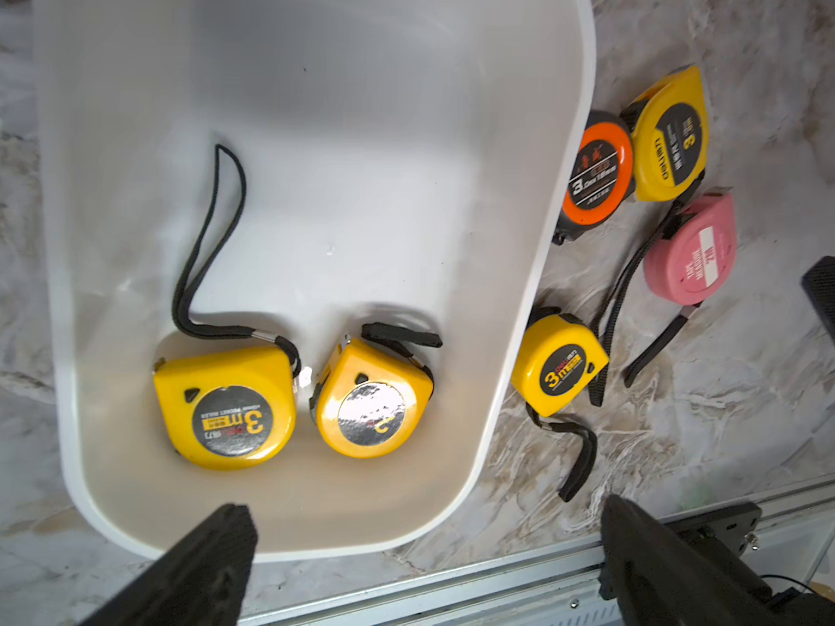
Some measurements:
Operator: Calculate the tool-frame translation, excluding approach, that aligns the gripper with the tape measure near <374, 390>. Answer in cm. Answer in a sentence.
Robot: Move the gripper 2.8 cm to the left and 3.3 cm down.
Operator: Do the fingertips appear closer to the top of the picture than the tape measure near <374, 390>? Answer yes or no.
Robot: No.
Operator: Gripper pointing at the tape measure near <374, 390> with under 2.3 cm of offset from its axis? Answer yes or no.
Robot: no
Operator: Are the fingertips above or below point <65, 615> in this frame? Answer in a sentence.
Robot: In the frame, the fingertips are above point <65, 615>.
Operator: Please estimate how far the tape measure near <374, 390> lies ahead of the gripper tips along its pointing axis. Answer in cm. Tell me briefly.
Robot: Close to 9.3 cm.
